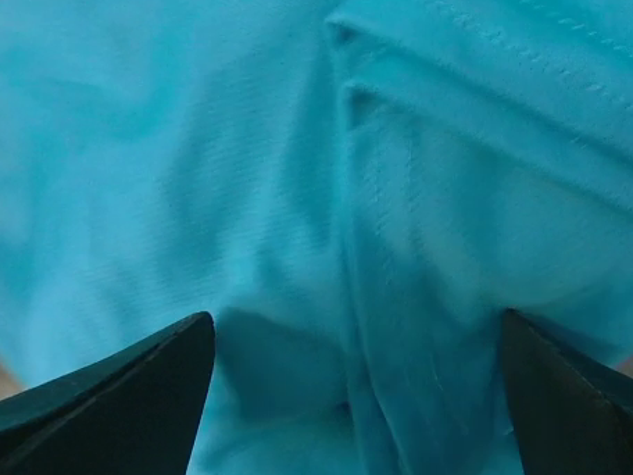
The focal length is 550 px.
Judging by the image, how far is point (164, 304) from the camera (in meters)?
0.165

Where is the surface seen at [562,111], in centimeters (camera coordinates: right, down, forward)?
(4.7, -2.4, 10.2)

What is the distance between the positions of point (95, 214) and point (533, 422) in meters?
0.139

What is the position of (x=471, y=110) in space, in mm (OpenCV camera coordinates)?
(32, -26, 110)

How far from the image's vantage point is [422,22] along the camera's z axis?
0.360ft

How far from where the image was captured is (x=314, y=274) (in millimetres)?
140

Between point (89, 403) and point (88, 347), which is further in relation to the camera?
point (88, 347)

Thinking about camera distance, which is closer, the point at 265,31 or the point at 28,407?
the point at 28,407

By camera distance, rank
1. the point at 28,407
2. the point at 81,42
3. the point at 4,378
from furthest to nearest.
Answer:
the point at 4,378 > the point at 81,42 > the point at 28,407

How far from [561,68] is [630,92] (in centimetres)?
1.4

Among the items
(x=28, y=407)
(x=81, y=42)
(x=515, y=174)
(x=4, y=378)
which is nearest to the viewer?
(x=28, y=407)

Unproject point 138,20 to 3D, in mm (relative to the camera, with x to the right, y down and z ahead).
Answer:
(-48, -59, 156)

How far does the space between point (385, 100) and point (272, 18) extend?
3.7 centimetres

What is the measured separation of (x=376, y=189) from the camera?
126 mm

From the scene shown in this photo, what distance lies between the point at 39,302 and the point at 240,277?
9.1cm

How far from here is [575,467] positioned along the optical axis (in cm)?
8.8

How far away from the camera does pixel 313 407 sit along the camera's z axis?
151 mm

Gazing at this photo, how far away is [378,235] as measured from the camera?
0.128 m

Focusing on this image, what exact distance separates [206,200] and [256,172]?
17 mm

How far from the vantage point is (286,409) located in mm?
152

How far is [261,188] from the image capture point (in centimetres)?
14.4

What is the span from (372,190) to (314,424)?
7.1 cm

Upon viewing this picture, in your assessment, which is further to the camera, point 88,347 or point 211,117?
point 88,347
